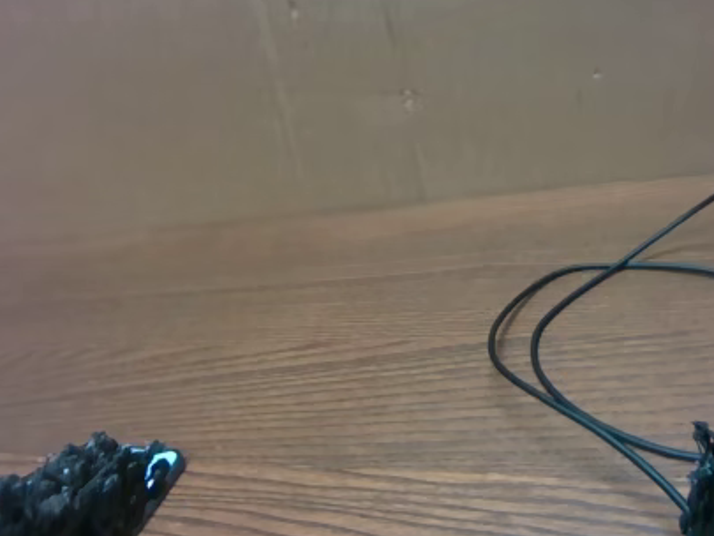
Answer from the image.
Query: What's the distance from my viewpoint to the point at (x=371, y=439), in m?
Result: 0.35 m
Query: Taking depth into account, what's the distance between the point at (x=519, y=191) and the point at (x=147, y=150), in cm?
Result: 46 cm
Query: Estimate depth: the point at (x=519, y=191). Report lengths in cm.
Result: 61 cm
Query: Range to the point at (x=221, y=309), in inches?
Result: 22 in
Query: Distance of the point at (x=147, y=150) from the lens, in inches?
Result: 29 in
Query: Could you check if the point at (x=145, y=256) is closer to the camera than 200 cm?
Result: Yep
